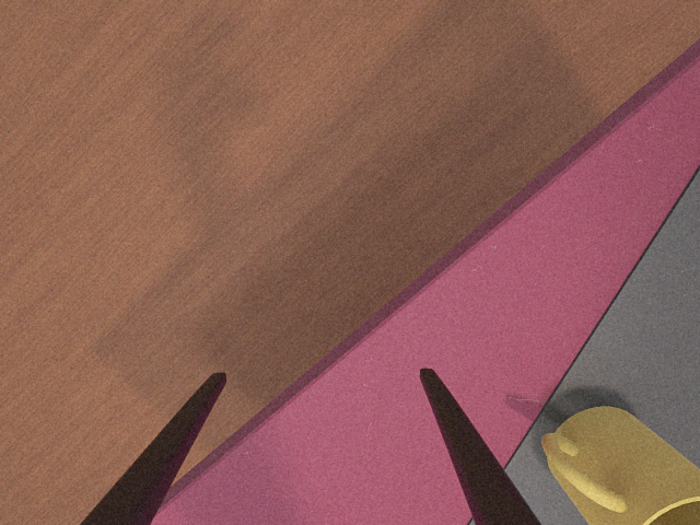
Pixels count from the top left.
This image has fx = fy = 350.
> what is distance of pixel [210, 48] to the camera
In centimeters, please.
Depth: 80.8 centimetres.
> Check whether the distance from the camera to the mug at [622, 469] is below 9.1 centimetres.
no
> Depth to pixel [253, 293], please. In centimeters, please.
It's roughly 94.1 centimetres from the lens.
